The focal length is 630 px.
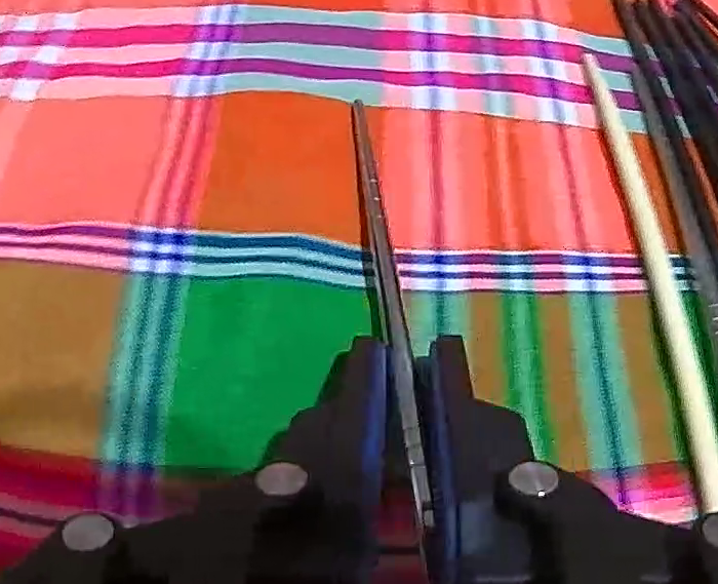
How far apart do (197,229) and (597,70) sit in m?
0.12

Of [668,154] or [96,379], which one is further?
[668,154]

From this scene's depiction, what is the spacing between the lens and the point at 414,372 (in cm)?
12.3

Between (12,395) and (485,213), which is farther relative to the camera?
(485,213)

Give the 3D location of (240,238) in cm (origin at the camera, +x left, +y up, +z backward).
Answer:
(2.7, 1.2, -14.2)

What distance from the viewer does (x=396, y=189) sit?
0.494 feet

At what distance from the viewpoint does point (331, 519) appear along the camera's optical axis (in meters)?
0.08

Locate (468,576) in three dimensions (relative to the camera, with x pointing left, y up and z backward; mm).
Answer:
(-13, -35, -72)

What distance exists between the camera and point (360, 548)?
0.255 feet

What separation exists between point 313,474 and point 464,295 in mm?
65

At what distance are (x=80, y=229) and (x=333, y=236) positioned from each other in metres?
0.06

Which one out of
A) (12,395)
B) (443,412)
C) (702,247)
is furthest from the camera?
(702,247)

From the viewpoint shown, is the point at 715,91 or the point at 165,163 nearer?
the point at 165,163

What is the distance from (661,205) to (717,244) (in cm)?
1.9

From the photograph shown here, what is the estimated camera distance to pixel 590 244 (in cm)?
14.7

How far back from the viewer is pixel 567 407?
5.03 inches

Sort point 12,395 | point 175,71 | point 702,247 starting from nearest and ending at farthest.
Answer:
point 12,395
point 702,247
point 175,71

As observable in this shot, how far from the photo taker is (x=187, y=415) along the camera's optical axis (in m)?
0.12

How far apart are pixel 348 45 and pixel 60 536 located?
149 mm

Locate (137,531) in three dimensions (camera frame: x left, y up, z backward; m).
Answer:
(0.029, -0.032, -0.077)

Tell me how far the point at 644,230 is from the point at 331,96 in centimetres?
8.9

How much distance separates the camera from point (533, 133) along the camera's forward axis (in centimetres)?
16.1

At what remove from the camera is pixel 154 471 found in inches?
4.67
